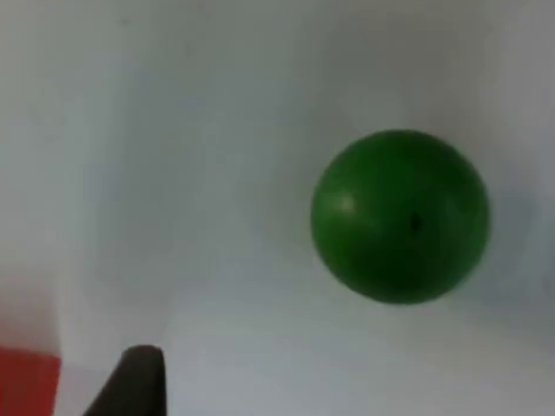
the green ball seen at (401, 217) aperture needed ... 2 in
